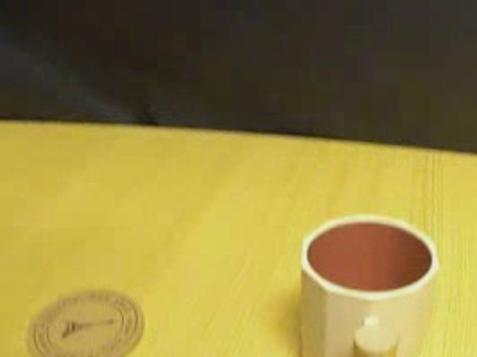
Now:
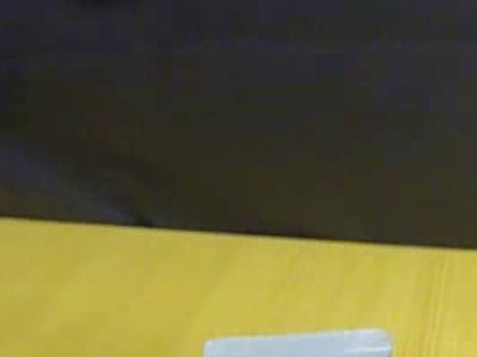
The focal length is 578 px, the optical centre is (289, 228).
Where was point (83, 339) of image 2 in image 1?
[103, 219]
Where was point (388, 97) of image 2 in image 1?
[405, 11]
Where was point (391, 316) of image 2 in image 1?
[393, 205]
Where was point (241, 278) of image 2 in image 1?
[250, 171]
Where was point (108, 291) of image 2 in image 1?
[120, 180]
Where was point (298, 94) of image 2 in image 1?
[327, 3]
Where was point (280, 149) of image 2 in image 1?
[301, 53]
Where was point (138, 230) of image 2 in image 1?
[140, 133]
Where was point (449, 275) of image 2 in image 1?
[439, 174]
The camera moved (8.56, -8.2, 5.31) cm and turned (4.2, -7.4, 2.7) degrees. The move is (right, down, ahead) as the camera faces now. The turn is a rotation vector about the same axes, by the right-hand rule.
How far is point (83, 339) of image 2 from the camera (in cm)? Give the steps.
Match in image 1: (103, 219)
Lens distortion: too large to triangulate
Depth ≈ 51.8 cm
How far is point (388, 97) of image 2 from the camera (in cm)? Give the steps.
Match in image 1: (405, 11)
Lens distortion: too large to triangulate
Depth ≈ 44.7 cm
